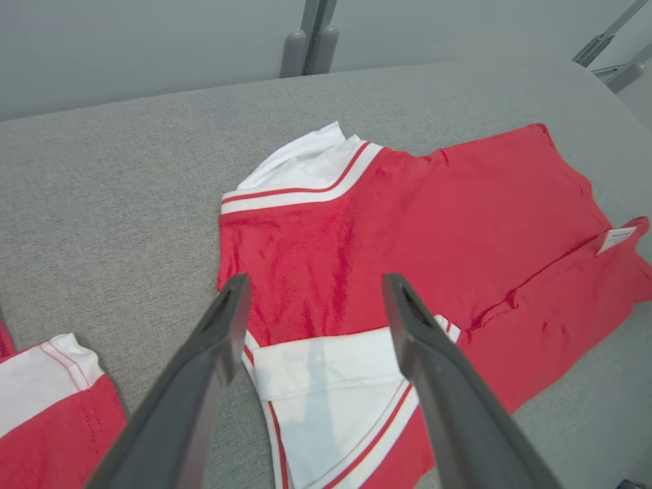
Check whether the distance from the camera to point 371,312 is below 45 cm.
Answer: Yes.
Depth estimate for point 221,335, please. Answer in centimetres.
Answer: The distance from the camera to point 221,335 comes out to 8.3 cm.
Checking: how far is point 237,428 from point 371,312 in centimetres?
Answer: The real-world distance between point 237,428 and point 371,312 is approximately 11.7 cm.
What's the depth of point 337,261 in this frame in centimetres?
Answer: The picture puts point 337,261 at a depth of 24.9 cm.
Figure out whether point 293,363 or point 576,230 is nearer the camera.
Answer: Comparing point 576,230 with point 293,363, the nearer to the camera is point 293,363.
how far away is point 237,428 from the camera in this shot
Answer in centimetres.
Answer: By my estimate, point 237,428 is 19.9 cm from the camera.
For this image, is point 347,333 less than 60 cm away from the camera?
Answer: Yes.
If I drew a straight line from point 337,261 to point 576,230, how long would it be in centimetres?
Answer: A straight line from point 337,261 to point 576,230 would be 26.9 cm long.
